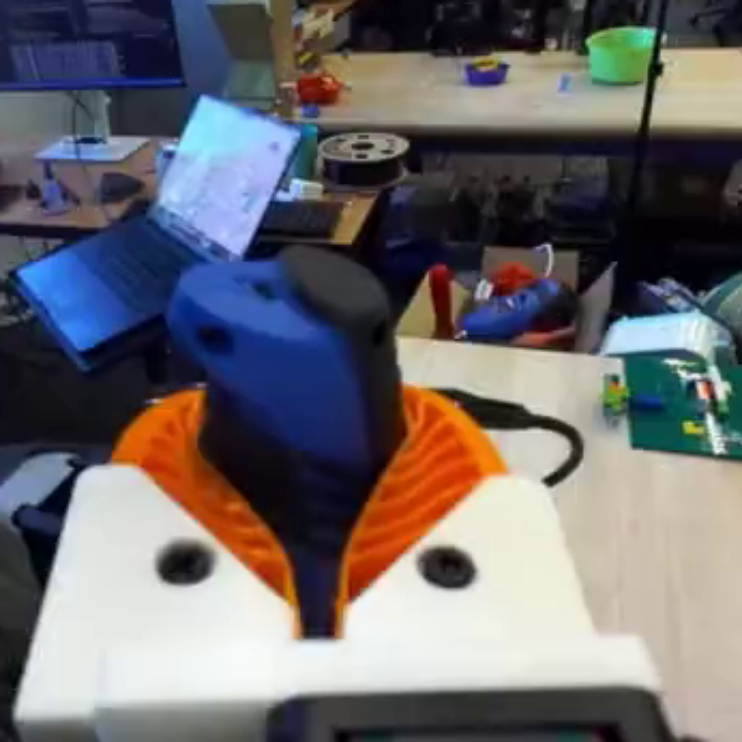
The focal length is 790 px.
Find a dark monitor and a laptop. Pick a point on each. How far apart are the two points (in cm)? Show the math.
Dark monitor: pixel (65, 31), depth: about 183.4 cm
Laptop: pixel (95, 290), depth: about 109.9 cm
Difference across the image: about 70.7 cm
Depth difference = 183.4 - 109.9 = 73.5 cm
Straight-line distance = sqrt(difference across the image^2 + depth difference^2) = sqrt(70.7^2 + 73.5^2) = 102.0 cm
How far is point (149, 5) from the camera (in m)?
1.749
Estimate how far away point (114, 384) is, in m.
2.419
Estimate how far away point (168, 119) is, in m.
2.639
